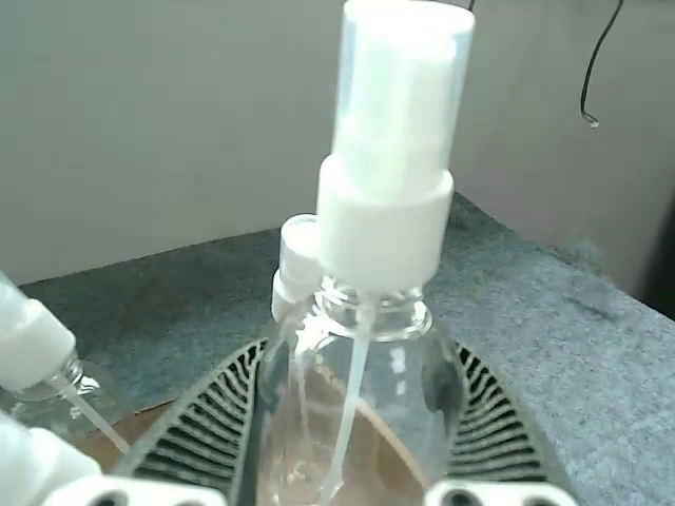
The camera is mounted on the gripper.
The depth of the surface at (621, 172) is 751 mm.
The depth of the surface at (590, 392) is 300 mm.
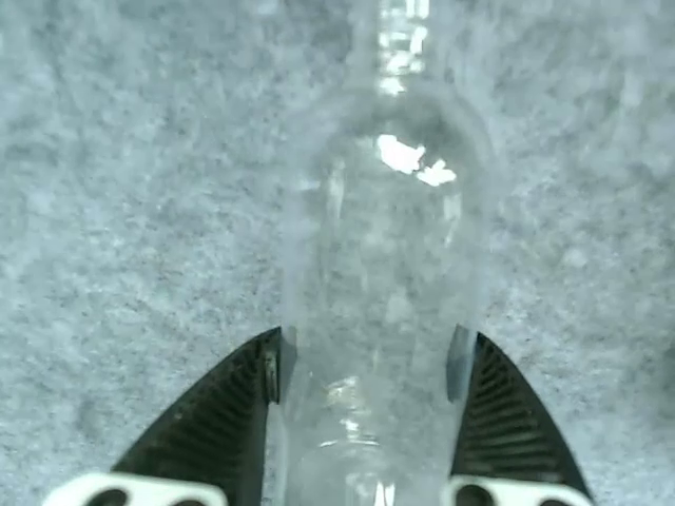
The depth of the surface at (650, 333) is 132 mm.
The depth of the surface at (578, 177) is 114 mm.
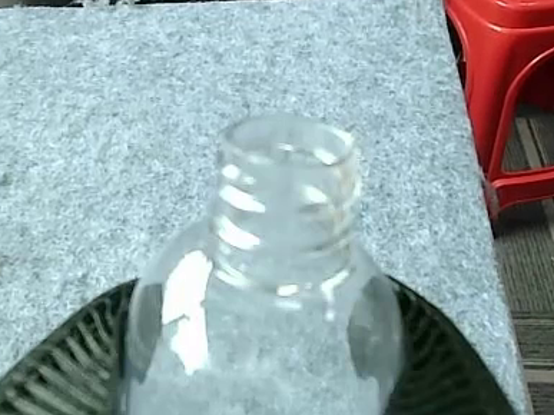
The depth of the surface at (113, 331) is 108 mm.
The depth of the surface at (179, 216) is 269 mm.
